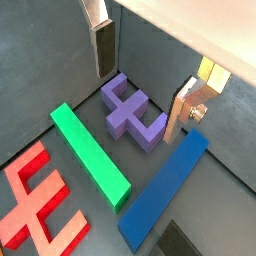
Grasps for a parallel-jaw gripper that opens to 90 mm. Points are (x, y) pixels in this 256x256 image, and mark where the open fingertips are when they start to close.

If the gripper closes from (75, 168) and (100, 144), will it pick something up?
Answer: Yes

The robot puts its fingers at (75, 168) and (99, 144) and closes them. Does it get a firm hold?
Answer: Yes

